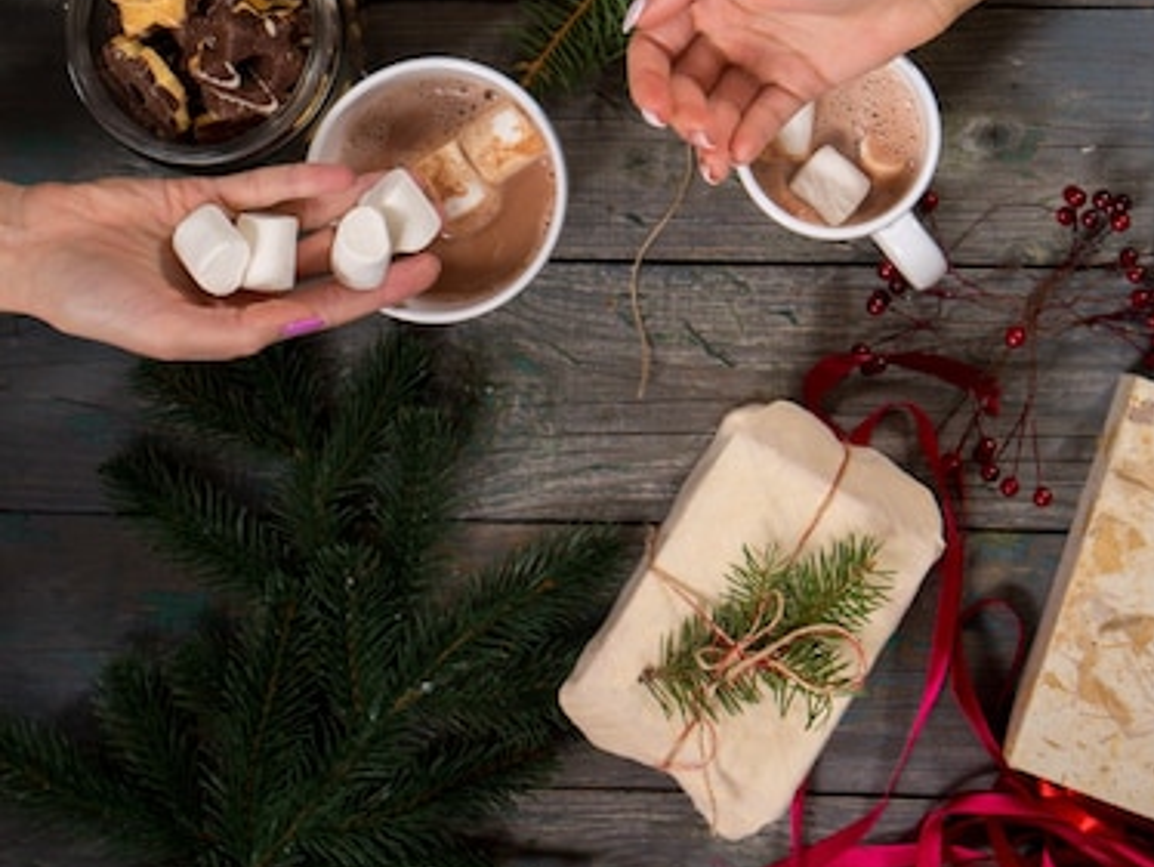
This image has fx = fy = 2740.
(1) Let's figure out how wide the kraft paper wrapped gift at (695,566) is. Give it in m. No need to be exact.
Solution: 0.09 meters.
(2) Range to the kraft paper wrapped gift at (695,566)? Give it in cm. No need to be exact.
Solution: 105 centimeters.
